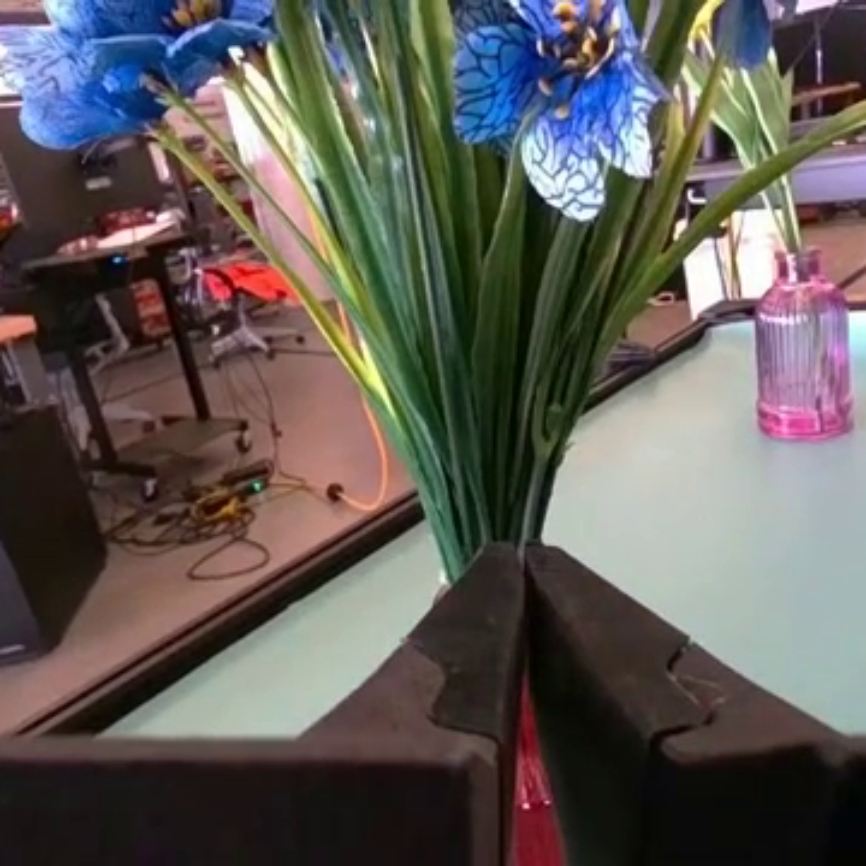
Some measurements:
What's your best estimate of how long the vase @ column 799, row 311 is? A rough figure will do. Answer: 5 inches
